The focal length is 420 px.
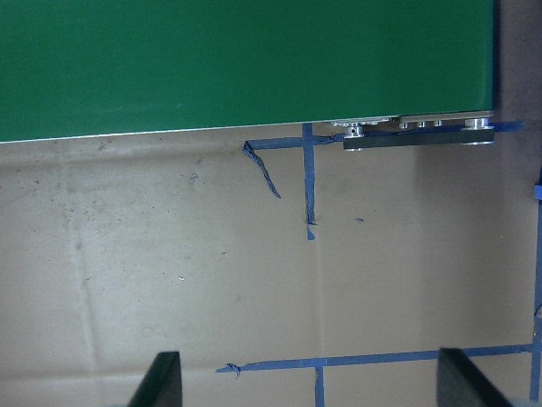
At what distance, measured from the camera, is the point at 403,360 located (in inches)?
18.04

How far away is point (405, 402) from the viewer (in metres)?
0.47

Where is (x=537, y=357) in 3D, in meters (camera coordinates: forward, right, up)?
(0.455, 0.292, -0.169)

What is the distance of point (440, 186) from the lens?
16.85 inches

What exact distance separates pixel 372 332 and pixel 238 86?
292mm

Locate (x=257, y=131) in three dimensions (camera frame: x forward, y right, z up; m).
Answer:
(0.422, -0.014, 0.072)

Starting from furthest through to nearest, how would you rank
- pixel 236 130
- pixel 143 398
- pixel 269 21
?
pixel 236 130, pixel 269 21, pixel 143 398

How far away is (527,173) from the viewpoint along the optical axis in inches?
16.71

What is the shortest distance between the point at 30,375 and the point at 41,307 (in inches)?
3.26

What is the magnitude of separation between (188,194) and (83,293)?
0.16 metres

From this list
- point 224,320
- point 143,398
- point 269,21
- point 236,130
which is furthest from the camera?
point 224,320

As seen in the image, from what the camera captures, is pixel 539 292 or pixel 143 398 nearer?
pixel 143 398

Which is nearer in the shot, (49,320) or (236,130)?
(236,130)

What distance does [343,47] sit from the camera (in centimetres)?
34.3

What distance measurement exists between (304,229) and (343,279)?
6.8cm

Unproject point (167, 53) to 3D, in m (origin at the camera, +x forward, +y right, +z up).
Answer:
(0.346, -0.084, 0.123)

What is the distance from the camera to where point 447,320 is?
450mm

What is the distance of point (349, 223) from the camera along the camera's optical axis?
436 mm

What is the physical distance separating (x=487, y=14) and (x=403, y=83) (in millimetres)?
86

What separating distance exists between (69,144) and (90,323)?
192 mm

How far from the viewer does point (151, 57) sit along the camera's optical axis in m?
0.35

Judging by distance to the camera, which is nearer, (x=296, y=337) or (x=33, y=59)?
(x=33, y=59)

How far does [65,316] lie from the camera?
45.7 centimetres
